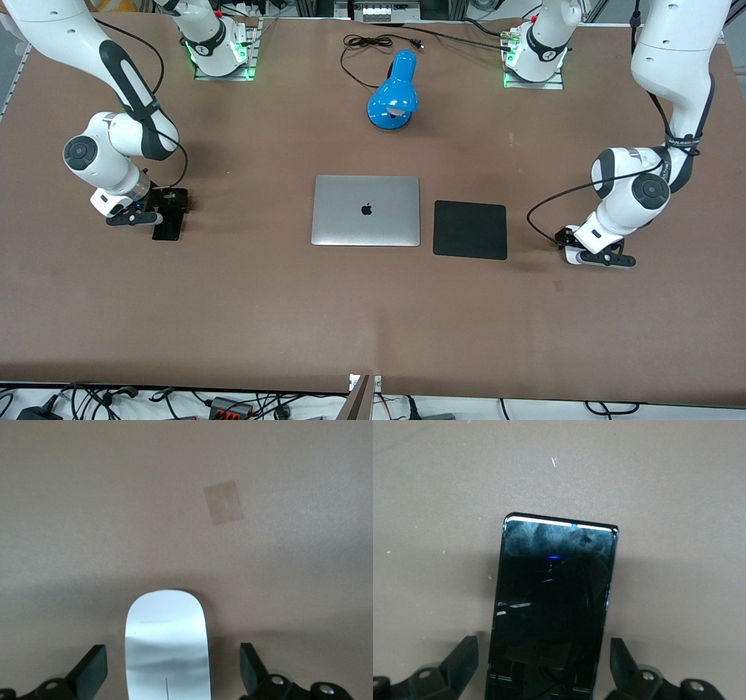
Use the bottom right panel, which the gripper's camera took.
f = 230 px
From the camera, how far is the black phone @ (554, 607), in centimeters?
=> It's 14.2 centimeters away.
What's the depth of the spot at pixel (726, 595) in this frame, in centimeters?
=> Roughly 15.1 centimeters.
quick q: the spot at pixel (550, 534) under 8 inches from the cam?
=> yes
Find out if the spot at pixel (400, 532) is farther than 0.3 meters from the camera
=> no
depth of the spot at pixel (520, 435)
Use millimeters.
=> 140 millimeters or so.
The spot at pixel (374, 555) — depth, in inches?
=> The depth is 5.7 inches.
